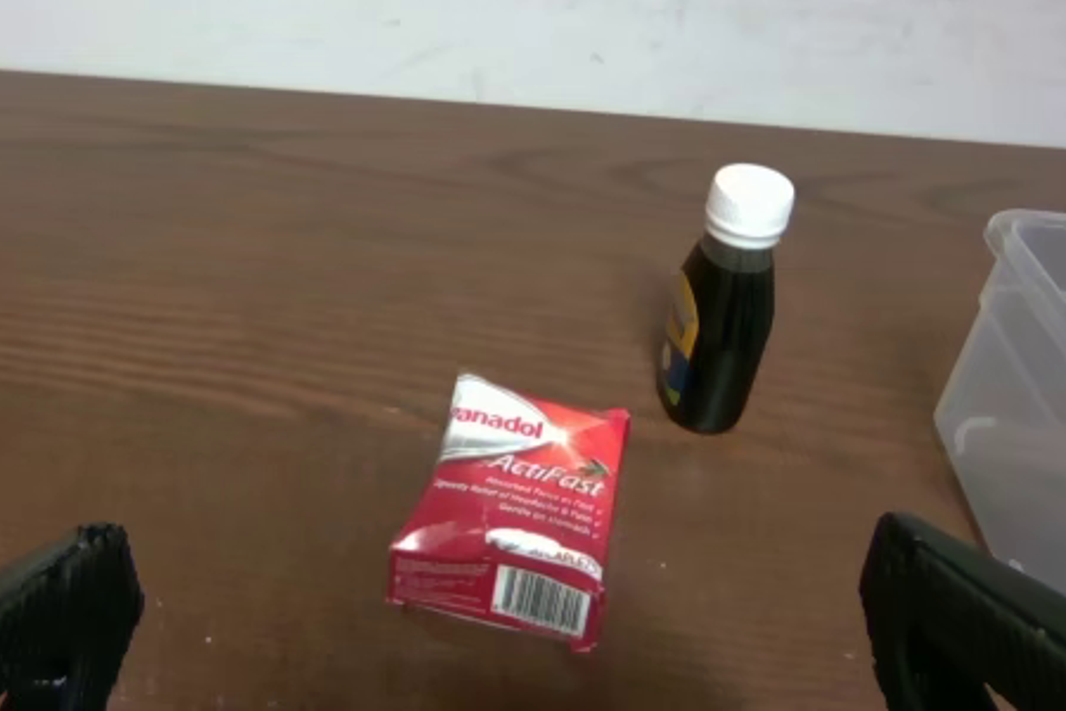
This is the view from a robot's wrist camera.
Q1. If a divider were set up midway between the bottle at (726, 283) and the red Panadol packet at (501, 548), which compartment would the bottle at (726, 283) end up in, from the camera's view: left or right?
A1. right

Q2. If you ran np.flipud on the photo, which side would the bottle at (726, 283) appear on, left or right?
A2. right

